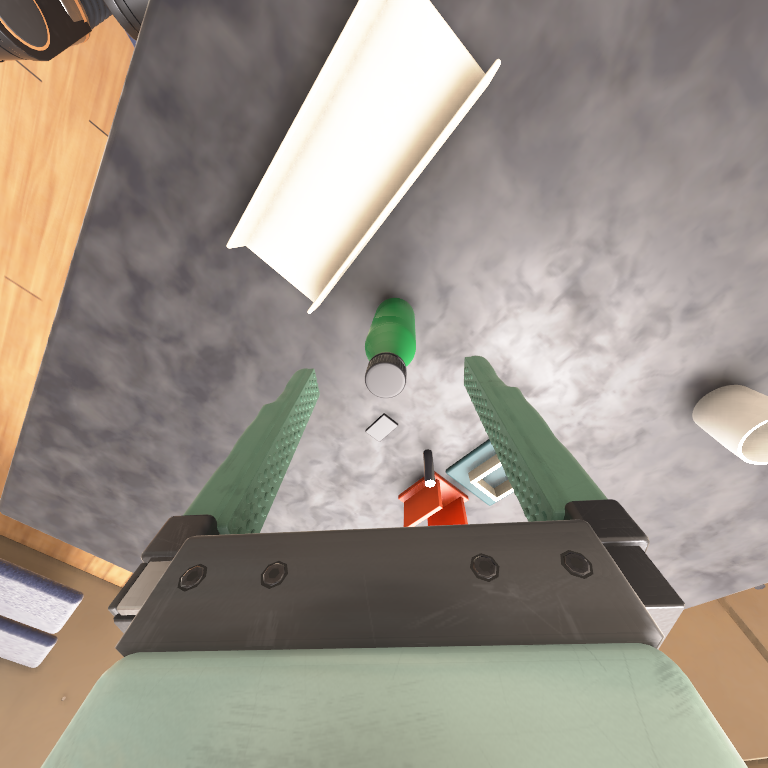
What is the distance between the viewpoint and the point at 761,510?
0.40 m

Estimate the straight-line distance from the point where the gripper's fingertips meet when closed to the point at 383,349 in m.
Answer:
0.04

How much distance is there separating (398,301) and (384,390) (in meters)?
0.13

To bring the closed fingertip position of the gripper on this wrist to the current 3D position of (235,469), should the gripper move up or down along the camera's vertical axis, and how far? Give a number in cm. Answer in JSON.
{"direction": "down", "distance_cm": 3.1}

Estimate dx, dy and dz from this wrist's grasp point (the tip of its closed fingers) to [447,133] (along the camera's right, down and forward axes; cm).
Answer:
(4.1, -17.0, 4.3)

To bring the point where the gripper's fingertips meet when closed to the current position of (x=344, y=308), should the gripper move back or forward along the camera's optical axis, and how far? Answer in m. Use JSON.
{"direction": "forward", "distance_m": 0.142}

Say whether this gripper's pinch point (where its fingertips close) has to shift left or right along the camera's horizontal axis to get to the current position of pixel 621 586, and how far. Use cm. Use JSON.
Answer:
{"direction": "right", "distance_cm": 3.4}

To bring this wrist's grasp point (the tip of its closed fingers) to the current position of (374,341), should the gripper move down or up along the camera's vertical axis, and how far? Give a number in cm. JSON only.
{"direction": "up", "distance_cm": 2.6}

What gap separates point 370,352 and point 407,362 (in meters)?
0.03

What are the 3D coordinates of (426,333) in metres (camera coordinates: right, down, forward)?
(0.044, -0.053, 0.316)

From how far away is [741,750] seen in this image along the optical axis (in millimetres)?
1126

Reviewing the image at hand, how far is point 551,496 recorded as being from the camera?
7.7 centimetres

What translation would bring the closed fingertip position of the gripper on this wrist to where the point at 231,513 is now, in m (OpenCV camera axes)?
(-0.044, 0.039, -0.087)

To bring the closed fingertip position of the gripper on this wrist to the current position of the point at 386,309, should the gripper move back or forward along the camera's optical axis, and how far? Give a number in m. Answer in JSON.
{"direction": "forward", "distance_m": 0.094}

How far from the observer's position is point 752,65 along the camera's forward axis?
208 mm

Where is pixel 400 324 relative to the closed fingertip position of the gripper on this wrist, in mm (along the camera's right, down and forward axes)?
(9, -40, 59)

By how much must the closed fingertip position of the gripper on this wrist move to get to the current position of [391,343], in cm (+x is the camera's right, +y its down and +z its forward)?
(0.2, -2.4, 4.1)

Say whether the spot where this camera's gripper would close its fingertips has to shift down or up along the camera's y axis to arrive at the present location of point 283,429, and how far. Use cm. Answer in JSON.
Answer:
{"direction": "down", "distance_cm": 2.2}

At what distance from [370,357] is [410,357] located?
0.03m

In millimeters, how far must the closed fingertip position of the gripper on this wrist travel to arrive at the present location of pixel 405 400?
191
